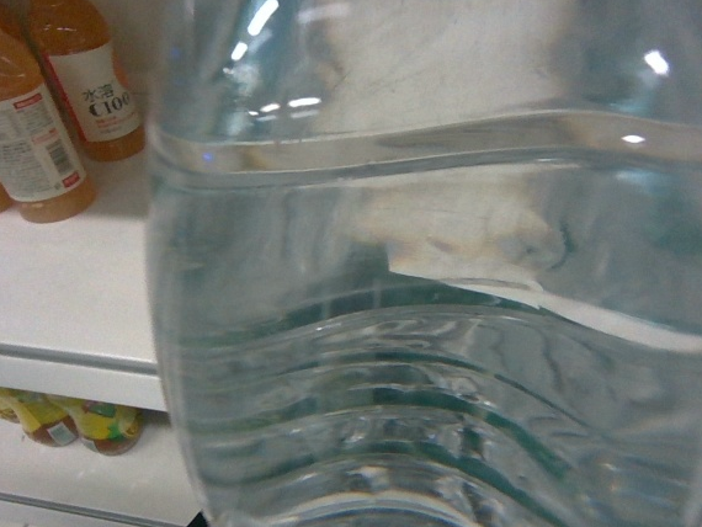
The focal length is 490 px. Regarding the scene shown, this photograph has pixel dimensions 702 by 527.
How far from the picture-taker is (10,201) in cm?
44.2

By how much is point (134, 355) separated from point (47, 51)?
0.29 m

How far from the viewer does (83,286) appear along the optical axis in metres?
0.36

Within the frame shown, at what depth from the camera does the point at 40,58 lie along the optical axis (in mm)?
427

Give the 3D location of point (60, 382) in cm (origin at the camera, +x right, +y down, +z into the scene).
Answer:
(-19.1, 7.8, 32.0)

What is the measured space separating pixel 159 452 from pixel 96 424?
82 mm

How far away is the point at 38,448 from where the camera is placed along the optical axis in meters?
0.58

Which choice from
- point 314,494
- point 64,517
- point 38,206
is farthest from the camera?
point 64,517

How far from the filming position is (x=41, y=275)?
37.4 centimetres

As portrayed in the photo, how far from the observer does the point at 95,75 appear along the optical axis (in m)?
0.44

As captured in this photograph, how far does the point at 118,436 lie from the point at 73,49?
15.58 inches

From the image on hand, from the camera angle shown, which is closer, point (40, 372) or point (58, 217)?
point (40, 372)

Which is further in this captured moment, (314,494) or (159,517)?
(159,517)

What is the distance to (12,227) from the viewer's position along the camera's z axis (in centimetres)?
42.2

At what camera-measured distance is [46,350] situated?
317mm

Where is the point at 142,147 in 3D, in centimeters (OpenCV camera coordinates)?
(-21.0, -11.7, 49.9)

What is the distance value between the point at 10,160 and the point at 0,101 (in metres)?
0.05

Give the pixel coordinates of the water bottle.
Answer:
(443, 321)

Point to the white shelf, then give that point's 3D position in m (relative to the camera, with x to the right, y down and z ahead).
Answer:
(51, 285), at (-0.222, 0.016, 0.364)
